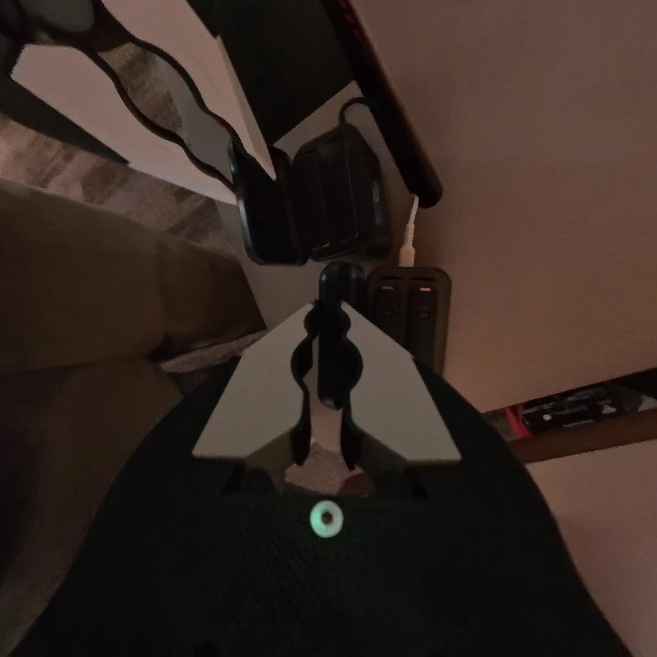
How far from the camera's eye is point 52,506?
0.484 feet

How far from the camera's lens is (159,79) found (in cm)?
117.3

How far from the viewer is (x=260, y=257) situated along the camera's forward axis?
0.533 feet

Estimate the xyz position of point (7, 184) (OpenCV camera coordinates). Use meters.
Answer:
(-0.234, -0.105, 0.201)

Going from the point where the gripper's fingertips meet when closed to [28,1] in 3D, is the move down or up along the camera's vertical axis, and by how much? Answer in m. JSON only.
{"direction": "up", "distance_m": 0.101}

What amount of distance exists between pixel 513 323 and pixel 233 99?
0.698 ft

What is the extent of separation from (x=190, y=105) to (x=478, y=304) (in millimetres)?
326

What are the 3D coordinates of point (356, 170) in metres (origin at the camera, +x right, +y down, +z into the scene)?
(0.017, -0.094, 0.164)

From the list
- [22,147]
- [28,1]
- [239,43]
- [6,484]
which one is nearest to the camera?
[28,1]

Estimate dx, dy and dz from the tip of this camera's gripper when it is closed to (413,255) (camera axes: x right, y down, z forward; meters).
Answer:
(0.060, -0.037, 0.040)

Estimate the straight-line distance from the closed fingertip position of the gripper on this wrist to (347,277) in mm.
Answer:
20

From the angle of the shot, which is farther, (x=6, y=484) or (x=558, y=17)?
(x=558, y=17)

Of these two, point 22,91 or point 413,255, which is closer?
point 22,91

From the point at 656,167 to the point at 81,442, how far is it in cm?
38.0

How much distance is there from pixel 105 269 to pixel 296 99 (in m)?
0.214

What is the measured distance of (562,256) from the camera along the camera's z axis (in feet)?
0.587

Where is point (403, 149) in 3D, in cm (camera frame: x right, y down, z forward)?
(5.6, -13.5, 20.7)

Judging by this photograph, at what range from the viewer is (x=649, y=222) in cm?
16.3

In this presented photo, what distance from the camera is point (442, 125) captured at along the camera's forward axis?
19.7 centimetres

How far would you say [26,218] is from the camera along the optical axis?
192 mm

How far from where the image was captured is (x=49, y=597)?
0.136 metres

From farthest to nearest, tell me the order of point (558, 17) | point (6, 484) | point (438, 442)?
point (558, 17)
point (6, 484)
point (438, 442)

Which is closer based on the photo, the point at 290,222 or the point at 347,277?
the point at 347,277

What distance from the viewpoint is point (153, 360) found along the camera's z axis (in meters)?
0.269

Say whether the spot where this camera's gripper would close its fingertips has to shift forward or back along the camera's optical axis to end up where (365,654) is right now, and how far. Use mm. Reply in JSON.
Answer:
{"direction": "back", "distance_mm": 116}

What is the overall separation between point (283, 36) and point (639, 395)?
378 millimetres

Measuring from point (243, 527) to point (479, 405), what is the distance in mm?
200
